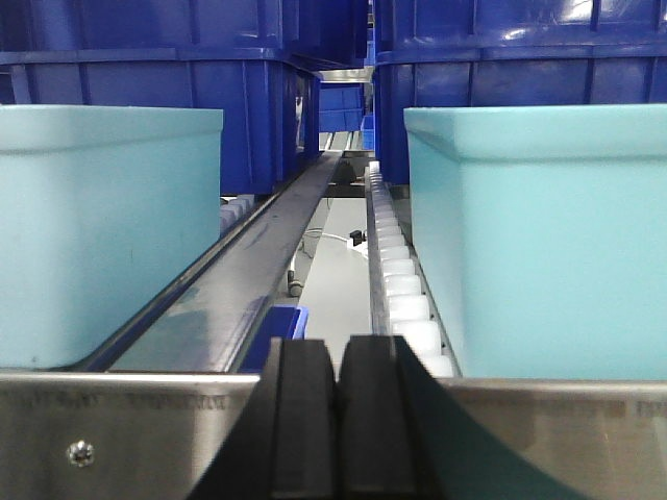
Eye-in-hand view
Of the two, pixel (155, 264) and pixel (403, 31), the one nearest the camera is pixel (155, 264).
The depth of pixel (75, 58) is 60 centimetres.
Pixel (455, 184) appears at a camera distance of 21 centimetres.
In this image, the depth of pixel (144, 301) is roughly 28 centimetres.
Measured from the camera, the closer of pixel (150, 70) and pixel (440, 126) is pixel (440, 126).
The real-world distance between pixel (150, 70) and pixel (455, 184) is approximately 49 centimetres.
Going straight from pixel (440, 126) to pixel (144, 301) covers 18 centimetres.
